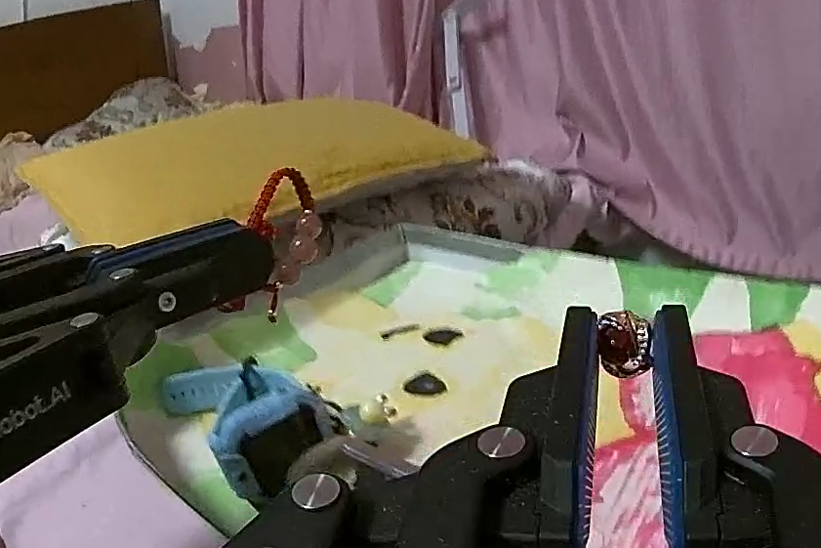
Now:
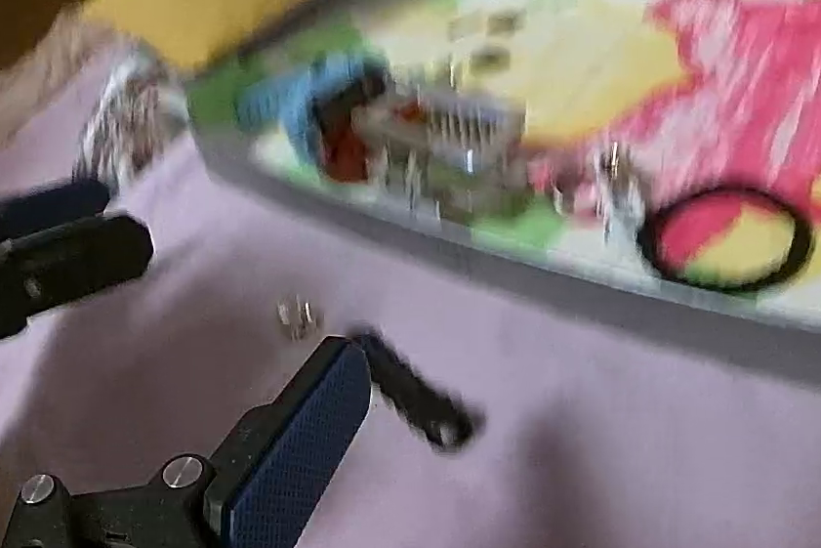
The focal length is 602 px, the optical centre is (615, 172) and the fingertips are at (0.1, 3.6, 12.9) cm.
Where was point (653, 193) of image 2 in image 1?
out of view
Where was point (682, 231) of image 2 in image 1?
out of view
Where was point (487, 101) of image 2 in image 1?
[422, 449]
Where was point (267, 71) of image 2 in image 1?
[196, 359]
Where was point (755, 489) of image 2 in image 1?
out of view
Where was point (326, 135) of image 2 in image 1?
[256, 473]
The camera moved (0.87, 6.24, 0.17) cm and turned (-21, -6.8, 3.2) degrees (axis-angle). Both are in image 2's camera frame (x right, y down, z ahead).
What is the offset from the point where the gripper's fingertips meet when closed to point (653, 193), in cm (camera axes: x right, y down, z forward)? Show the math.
Match in image 1: out of view, so can't triangulate
Depth: about 21.3 cm
Right of the camera = (x - centre x) * depth / focal length = (653 - 615) * 21.3 / 602 = 1.3 cm
Down from the camera = (y - centre y) * depth / focal length = (193 - 172) * 21.3 / 602 = 0.7 cm
Offset = (right, down, depth) - fingertips = (1.3, 0.7, 21.3) - (0.1, 3.6, 12.9) = (1.2, -2.9, 8.4) cm
Between the fingers? no
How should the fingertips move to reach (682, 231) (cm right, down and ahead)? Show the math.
Match in image 1: out of view, so can't triangulate
Depth: about 19.8 cm
Right of the camera = (x - centre x) * depth / focal length = (682 - 615) * 19.8 / 602 = 2.2 cm
Down from the camera = (y - centre y) * depth / focal length = (231 - 172) * 19.8 / 602 = 1.9 cm
Offset = (right, down, depth) - fingertips = (2.2, 1.9, 19.8) - (0.1, 3.6, 12.9) = (2.1, -1.7, 6.9) cm
Between the fingers? no
